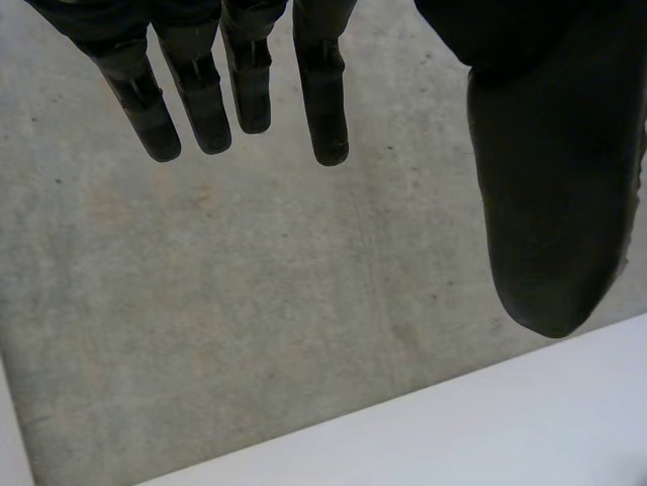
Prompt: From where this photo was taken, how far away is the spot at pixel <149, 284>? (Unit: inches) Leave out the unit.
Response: 23.8

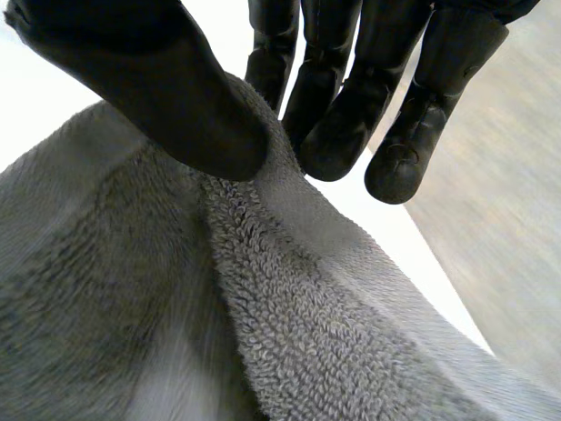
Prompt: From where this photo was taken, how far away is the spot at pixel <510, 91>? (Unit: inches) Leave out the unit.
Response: 23.9

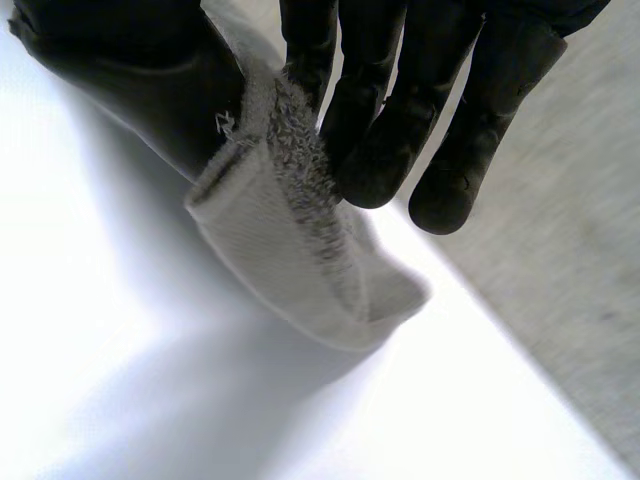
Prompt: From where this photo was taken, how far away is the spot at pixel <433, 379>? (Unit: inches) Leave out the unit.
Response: 16.0

